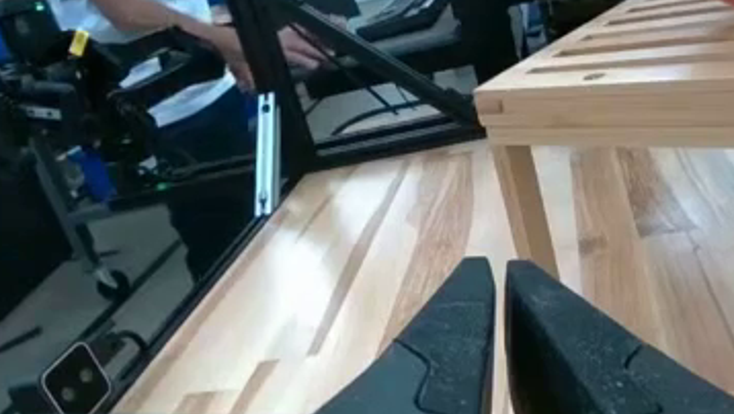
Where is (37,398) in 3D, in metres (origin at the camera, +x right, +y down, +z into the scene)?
(-0.204, 0.119, 0.445)

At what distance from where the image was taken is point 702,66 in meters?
0.234

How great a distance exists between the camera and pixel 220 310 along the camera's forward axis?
0.570 metres

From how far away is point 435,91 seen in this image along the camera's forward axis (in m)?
0.763

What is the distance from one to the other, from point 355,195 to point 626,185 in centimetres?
28.9

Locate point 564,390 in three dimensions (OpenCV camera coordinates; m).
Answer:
(0.021, 0.019, 0.068)

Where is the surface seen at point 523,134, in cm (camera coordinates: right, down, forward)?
(7.0, -3.3, 29.1)

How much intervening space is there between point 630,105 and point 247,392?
31.1 cm

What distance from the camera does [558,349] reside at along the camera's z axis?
0.236ft

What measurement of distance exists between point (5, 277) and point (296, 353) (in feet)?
11.725

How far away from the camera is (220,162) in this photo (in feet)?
3.090

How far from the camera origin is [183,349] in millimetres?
529

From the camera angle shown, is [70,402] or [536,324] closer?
[536,324]

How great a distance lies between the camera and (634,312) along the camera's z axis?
388 mm

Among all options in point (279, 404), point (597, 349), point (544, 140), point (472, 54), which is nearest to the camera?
point (597, 349)

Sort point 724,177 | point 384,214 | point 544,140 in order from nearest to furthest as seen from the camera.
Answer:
point 544,140 < point 724,177 < point 384,214

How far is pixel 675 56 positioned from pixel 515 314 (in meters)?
0.210

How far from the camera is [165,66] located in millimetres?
1055

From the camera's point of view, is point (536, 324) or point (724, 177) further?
point (724, 177)

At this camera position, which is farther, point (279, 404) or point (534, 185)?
point (279, 404)

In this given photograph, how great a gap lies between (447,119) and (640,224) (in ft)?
1.201

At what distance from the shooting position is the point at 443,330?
79 millimetres

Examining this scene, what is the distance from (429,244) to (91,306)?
3228mm
